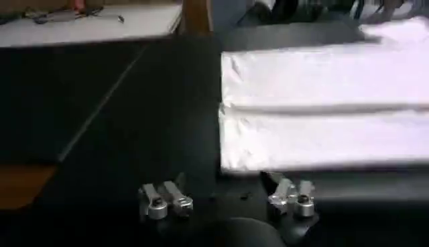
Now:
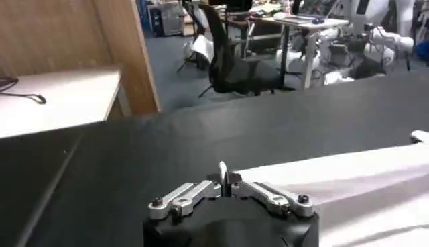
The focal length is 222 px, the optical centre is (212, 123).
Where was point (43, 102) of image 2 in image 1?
[122, 21]
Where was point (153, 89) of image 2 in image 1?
[211, 23]
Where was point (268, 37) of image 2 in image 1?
out of view
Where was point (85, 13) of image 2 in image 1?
out of view
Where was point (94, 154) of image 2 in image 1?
[158, 51]
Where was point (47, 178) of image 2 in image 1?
[125, 62]
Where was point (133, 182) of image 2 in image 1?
[184, 68]
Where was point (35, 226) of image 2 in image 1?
[119, 83]
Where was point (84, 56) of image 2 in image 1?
out of view
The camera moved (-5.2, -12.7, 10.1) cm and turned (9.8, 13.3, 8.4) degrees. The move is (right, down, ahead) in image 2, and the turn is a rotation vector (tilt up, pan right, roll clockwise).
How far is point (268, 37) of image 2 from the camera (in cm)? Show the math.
Same point in image 1: out of view, so can't triangulate
Depth by eye ≈ 371.7 cm
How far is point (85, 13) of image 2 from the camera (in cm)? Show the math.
Same point in image 1: out of view, so can't triangulate
Depth by eye ≈ 112.4 cm
